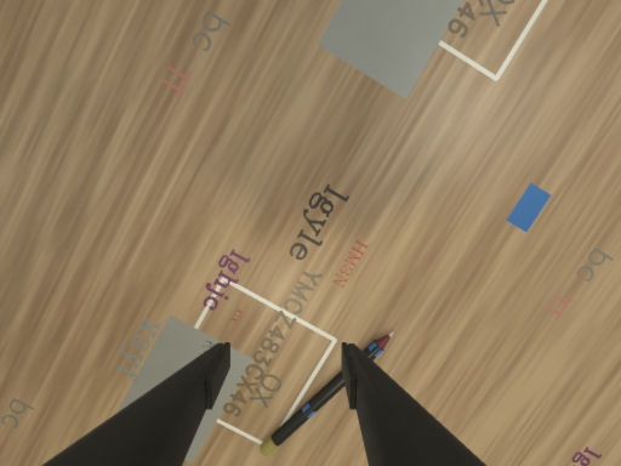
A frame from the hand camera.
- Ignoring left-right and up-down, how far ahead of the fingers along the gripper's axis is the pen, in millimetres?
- I'd say 83 millimetres.
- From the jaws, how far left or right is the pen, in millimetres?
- 14 millimetres to the right or so.
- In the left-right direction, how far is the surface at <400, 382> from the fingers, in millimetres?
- My estimate is 70 millimetres to the right.
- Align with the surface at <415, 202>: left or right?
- Right for the surface at <415, 202>.
